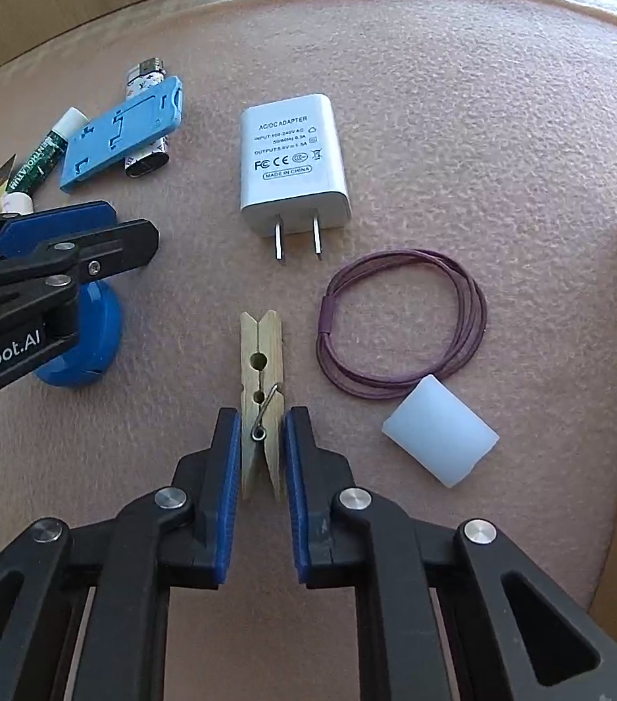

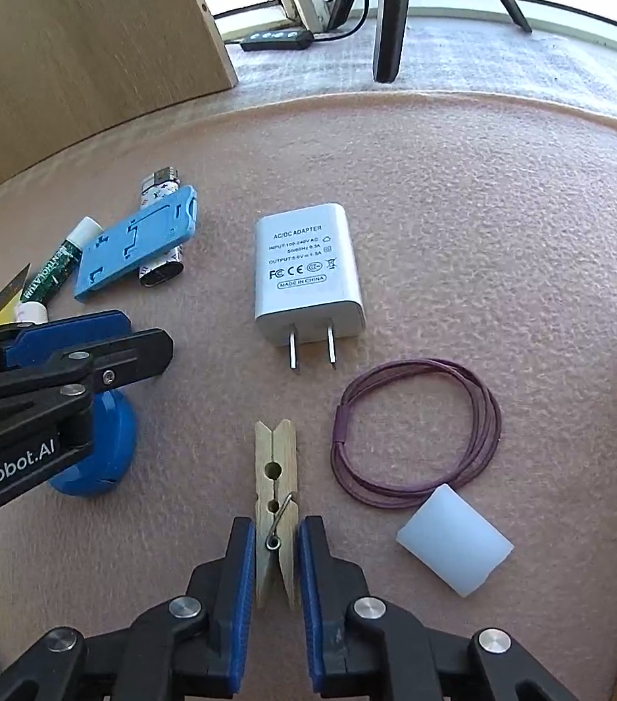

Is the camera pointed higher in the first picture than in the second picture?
no
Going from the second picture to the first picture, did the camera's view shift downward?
yes
